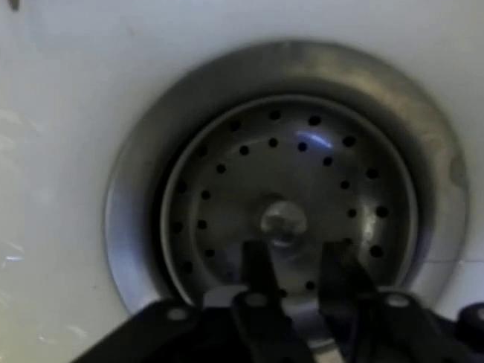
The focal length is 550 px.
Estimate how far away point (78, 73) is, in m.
0.151
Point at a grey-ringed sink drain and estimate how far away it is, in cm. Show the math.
Position in the image: (291, 150)
Edge pixels: (115, 165), (466, 203)
Size in pixels = √((466 - 115)² + (203 - 165)²) = 353 px
Physical size ≈ 10.6 cm
Depth = focal length · physical size / size in pixels = 550 · 10.6 / 353 = 16.5 cm
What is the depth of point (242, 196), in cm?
16.8
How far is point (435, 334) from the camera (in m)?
0.109
